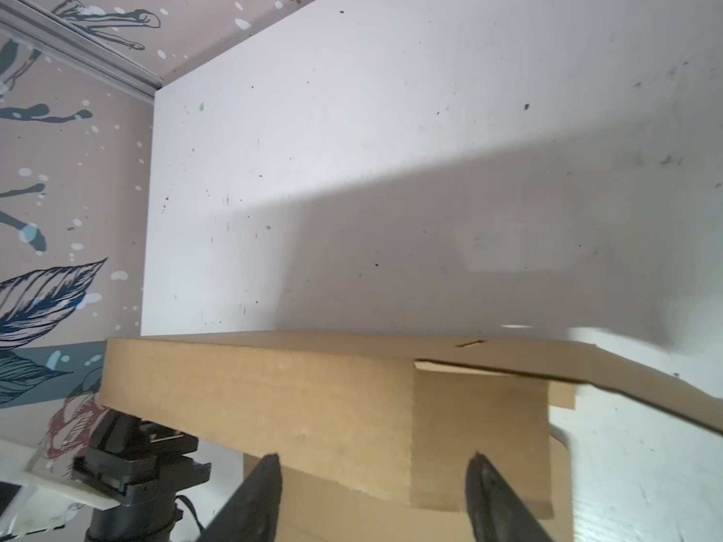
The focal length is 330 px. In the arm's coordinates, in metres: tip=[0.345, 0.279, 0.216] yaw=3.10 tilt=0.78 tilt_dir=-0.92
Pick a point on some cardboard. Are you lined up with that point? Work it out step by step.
Cardboard: at (345, 534)
Spot straight below the gripper: (504, 375)
Error right in the image: about -0.160 m
Error up in the image: about -0.159 m
Image right, in the arm's axes = (cos(yaw), sin(yaw)) = (cos(3.10), sin(3.10)) = (-0.999, 0.042)
Image up, in the arm's axes = (-sin(yaw), cos(yaw)) = (-0.042, -0.999)
Move = error right * image right + error up * image up = -0.160 * (-0.999, 0.042) + (-0.159) * (-0.042, -0.999) = (0.167, 0.152) m
Goal = tip + move = (0.345, 0.279) + (0.167, 0.152) = (0.512, 0.431) m
Distance to move = sqrt(0.167^2 + 0.152^2) = 0.226 m
Lined up (within 0.02 m)? 0.226 >= 0.02, so no
